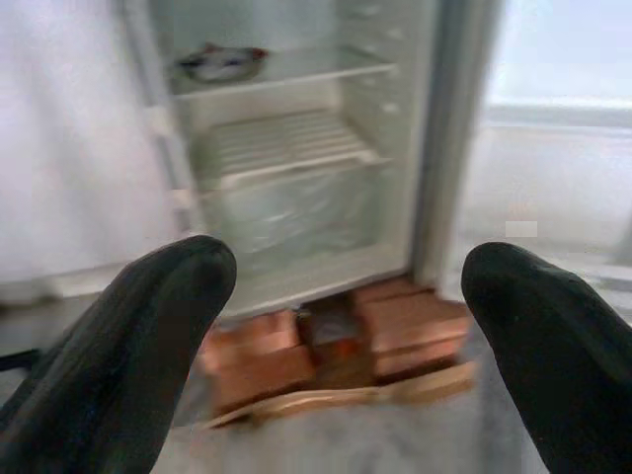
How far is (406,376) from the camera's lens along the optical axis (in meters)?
0.850

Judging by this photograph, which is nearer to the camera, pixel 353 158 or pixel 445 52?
pixel 445 52

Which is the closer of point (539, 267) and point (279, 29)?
point (539, 267)

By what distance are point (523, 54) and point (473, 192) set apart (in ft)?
0.708

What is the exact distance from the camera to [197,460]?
0.794m

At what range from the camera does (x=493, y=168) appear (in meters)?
0.626

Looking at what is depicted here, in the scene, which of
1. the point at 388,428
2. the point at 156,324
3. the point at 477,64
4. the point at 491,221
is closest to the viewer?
the point at 156,324

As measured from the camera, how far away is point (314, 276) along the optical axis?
2.773ft

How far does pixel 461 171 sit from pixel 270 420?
622mm

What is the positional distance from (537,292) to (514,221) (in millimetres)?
679

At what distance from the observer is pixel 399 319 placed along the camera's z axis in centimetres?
81.0

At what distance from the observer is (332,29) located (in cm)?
85.9

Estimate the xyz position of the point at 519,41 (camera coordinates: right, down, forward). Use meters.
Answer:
(0.263, -0.254, 0.520)

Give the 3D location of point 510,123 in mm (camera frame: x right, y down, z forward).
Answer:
(267, -157, 556)

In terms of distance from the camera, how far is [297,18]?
831mm

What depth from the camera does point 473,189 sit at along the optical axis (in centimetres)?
66.1

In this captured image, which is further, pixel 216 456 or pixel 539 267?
pixel 216 456

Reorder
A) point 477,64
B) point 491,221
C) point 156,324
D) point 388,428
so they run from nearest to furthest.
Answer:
point 156,324 < point 477,64 < point 491,221 < point 388,428

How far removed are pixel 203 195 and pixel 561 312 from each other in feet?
2.221

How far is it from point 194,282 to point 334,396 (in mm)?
815

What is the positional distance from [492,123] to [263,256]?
19.68 inches

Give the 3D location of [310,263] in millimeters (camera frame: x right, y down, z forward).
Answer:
(-17, 57, 873)

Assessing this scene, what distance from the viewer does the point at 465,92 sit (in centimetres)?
55.9
